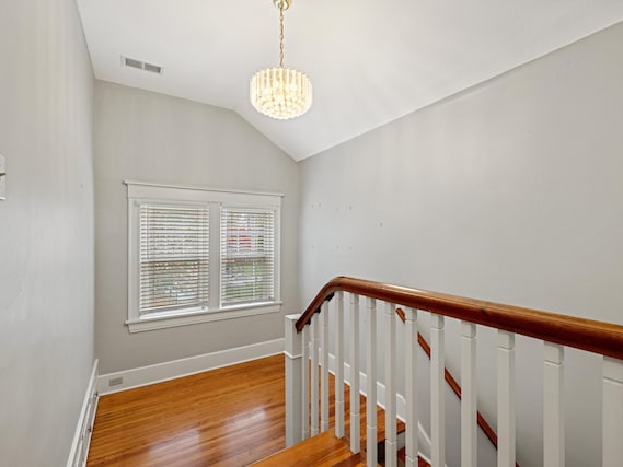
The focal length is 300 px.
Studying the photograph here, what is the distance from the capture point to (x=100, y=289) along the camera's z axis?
3090 mm

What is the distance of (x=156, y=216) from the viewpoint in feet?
11.1

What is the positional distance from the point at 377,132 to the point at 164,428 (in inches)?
129

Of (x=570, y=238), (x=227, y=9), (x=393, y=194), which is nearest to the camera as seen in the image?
(x=570, y=238)

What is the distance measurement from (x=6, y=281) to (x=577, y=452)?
2711 mm

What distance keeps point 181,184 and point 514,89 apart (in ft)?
10.5

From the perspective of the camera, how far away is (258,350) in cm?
395

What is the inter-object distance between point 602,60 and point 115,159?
389cm

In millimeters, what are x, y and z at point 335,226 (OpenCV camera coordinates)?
(280, -76, 3505)

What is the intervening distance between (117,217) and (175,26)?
191 cm

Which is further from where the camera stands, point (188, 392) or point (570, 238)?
point (188, 392)

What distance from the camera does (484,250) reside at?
208 centimetres

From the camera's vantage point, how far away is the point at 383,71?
92.7 inches

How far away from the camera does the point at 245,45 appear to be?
8.33 feet

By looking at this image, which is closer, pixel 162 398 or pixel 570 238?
pixel 570 238

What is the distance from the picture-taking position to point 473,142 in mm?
2146

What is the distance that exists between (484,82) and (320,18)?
1.23 meters

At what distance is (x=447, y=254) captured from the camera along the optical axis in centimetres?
232

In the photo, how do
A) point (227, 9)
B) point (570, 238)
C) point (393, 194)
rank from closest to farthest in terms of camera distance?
point (570, 238) < point (227, 9) < point (393, 194)

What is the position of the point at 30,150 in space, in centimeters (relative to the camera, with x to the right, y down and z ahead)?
(-99, -29, 107)

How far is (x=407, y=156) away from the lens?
2.63m

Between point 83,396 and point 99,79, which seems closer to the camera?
point 83,396

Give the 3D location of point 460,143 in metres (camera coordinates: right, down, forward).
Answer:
(1.10, -0.66, 2.23)
